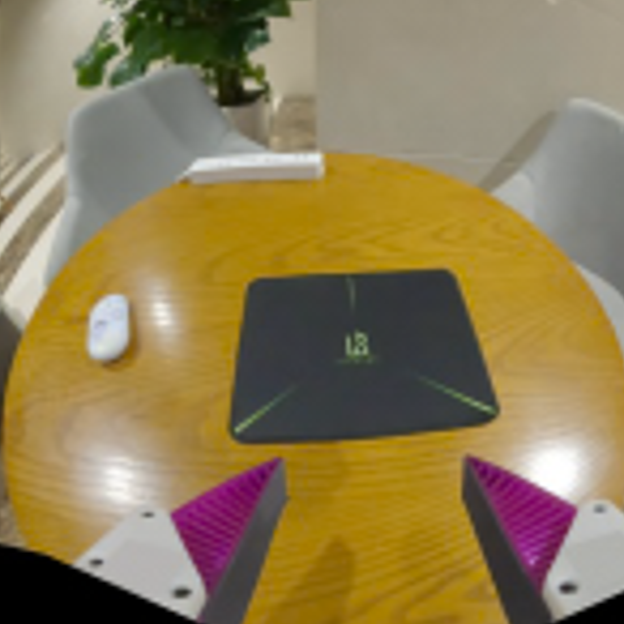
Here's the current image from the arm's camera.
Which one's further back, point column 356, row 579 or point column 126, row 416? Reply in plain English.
Point column 126, row 416.

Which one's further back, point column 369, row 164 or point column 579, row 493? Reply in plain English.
Point column 369, row 164.

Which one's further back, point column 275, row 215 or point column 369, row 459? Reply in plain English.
Point column 275, row 215.

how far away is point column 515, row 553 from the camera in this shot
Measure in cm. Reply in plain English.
Close to 7.4 centimetres.

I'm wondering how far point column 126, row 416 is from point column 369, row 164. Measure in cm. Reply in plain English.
~54.0 centimetres

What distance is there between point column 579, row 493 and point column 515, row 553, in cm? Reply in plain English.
Around 26.4 centimetres, point to point.

